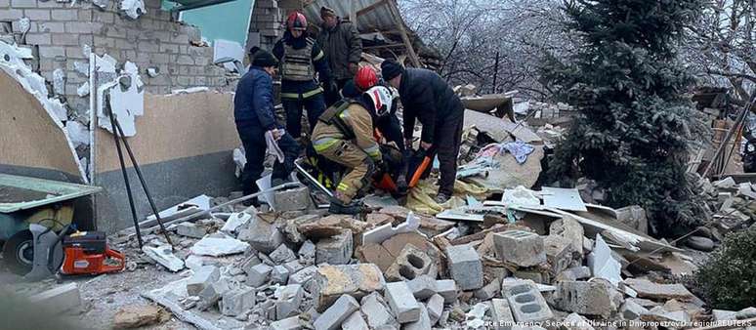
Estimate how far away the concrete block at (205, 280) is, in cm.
428.1
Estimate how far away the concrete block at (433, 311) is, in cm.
393.0
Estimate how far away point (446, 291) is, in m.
4.121
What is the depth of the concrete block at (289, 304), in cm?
398.1
